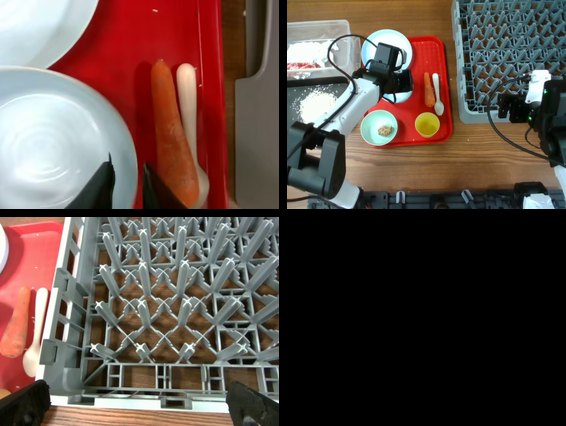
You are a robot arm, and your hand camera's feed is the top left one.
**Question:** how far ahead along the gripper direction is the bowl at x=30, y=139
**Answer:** 3.3 cm

